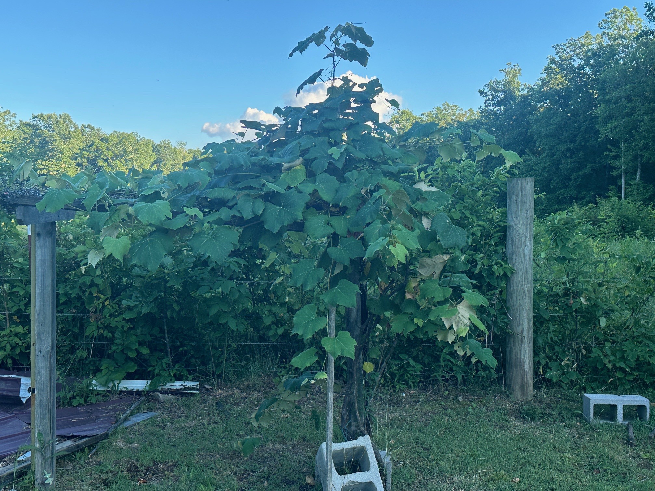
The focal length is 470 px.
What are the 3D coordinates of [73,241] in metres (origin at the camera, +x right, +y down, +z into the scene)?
(-2.48, -0.04, 4.65)

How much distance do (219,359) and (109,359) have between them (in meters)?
1.04

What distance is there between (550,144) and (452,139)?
2985 cm

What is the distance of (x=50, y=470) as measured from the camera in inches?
112

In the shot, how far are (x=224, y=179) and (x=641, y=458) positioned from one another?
3.28 meters

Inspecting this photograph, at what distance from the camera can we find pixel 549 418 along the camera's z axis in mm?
3900

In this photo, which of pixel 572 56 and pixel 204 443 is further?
pixel 572 56

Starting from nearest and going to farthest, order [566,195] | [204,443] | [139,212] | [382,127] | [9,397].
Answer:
1. [139,212]
2. [382,127]
3. [204,443]
4. [9,397]
5. [566,195]

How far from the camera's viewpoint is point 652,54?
74.8 ft

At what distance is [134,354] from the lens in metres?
4.47

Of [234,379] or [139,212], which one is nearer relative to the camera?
[139,212]

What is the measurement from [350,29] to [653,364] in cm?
396

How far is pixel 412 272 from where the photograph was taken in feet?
8.70

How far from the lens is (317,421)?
274 centimetres

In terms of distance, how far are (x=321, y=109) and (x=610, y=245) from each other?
5.80 m

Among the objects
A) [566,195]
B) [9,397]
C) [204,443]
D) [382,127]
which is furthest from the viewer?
[566,195]

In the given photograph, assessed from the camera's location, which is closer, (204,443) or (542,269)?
(204,443)

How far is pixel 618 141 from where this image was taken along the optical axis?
26500 mm

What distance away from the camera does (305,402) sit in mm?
4324

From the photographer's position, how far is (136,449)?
3.39m

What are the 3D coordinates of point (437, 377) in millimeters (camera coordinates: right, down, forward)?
(1035, 1237, 4457)

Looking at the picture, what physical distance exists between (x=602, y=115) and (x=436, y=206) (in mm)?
27958

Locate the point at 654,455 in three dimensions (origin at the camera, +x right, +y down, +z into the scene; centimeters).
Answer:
(222, 142, 322)
